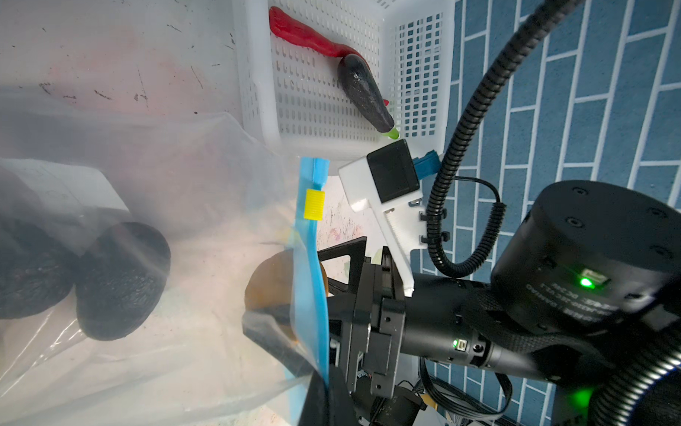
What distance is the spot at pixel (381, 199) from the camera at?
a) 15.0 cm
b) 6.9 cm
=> a
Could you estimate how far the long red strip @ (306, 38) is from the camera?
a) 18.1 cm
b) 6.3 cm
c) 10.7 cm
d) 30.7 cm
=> d
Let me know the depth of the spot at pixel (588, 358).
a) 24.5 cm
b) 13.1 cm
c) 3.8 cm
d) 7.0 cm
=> b
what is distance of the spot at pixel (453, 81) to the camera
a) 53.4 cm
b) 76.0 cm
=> a
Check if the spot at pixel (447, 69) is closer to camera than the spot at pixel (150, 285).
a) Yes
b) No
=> b
